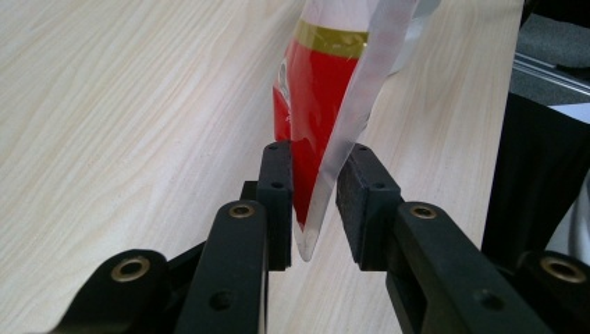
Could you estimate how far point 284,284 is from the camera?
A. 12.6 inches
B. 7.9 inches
B

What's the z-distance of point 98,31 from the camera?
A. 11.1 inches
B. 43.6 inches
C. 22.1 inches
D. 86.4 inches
A

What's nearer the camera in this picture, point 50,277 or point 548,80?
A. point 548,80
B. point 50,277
B

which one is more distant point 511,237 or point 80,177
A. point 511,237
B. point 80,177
A

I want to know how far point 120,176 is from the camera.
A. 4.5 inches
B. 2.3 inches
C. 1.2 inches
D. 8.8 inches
D

